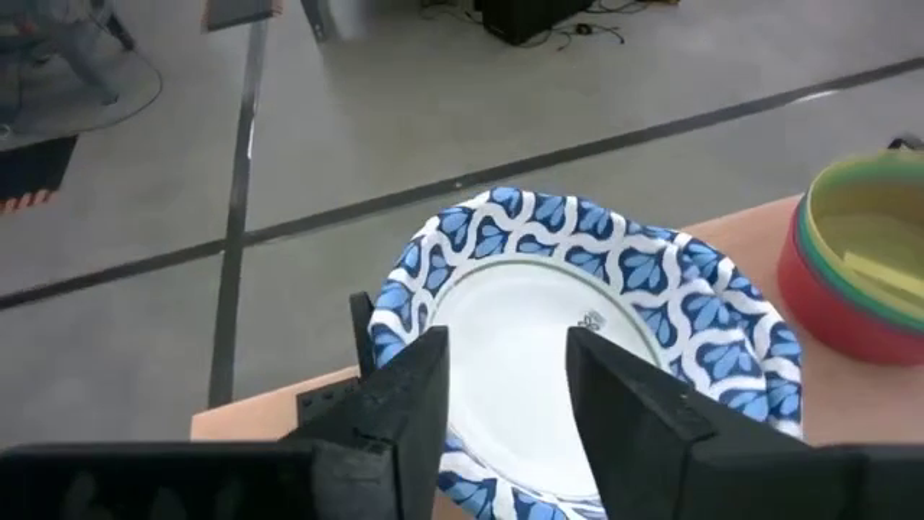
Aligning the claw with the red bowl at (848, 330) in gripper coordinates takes 19.9 centimetres to the right and 6.5 centimetres down.
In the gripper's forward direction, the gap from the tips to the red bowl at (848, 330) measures 13.1 centimetres.
